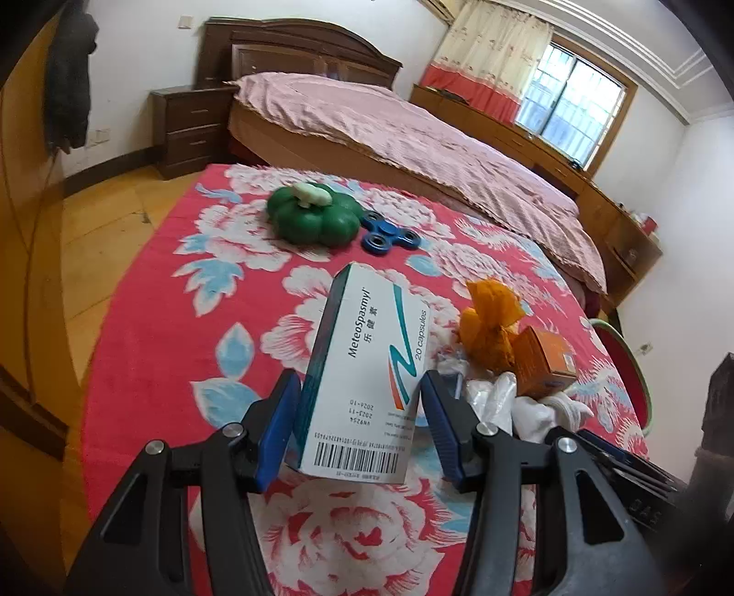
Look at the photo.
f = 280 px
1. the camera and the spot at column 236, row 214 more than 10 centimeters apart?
yes
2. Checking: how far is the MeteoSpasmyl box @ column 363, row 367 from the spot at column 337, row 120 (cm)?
115.7 centimeters
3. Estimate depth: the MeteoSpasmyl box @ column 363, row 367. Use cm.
10.6 centimeters
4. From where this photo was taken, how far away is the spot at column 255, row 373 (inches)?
6.0 inches
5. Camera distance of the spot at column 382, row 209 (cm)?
33.8 centimeters
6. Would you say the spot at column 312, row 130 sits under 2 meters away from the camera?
yes
